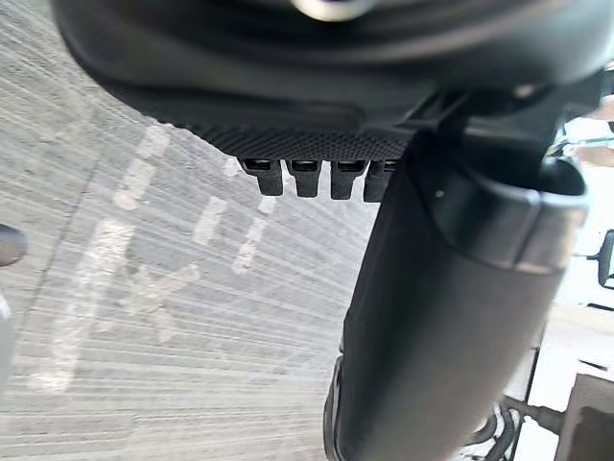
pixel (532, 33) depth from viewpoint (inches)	1.4
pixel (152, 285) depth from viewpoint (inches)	22.4
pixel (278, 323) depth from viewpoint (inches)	30.9
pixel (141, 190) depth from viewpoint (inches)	20.8
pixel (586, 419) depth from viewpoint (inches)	30.8
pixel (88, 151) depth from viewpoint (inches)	18.2
